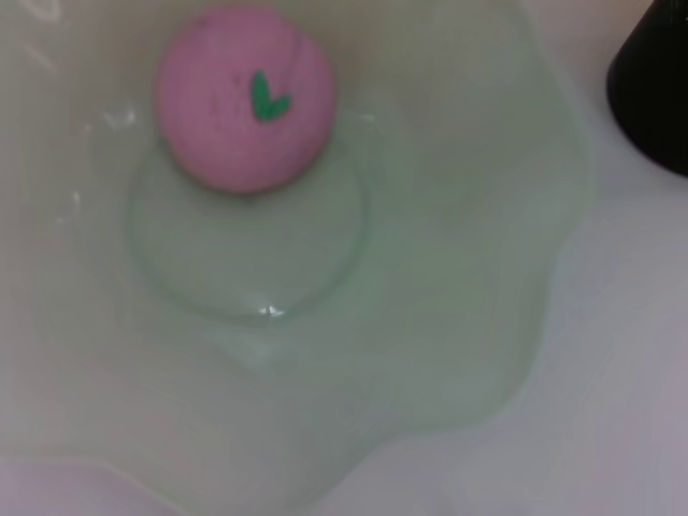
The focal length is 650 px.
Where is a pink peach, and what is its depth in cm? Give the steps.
Position in the image: (245, 99)
Endpoints: (171, 45), (315, 156)
Apparent span = sqrt((315 - 171)^2 + (156 - 45)^2) = 182 px
Actual span ≈ 6.3 cm
Distance from the camera = focal length * actual span / apparent span = 650 * 6.3 / 182 = 22.5 cm
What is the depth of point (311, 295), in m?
0.242
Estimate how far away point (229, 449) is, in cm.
22.0
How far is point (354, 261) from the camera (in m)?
0.248
